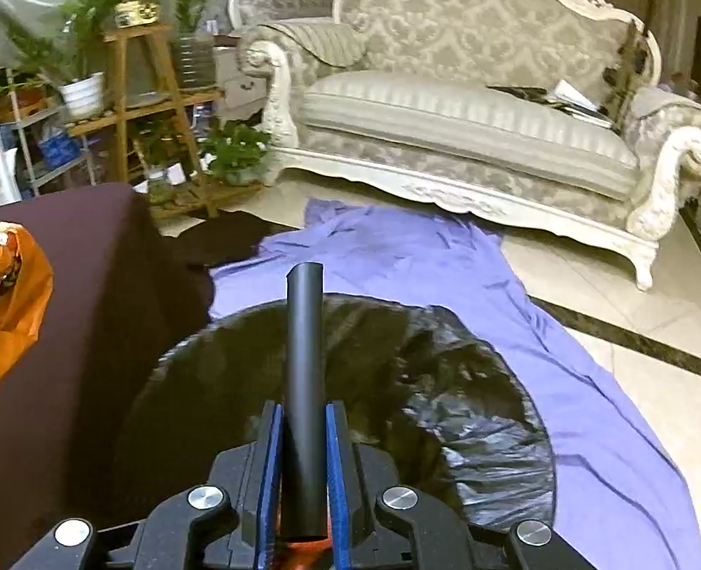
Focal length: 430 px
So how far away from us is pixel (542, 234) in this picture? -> About 1.6 metres.
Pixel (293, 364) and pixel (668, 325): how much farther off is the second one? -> About 1.1 metres.
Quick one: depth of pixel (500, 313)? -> About 1.2 metres.
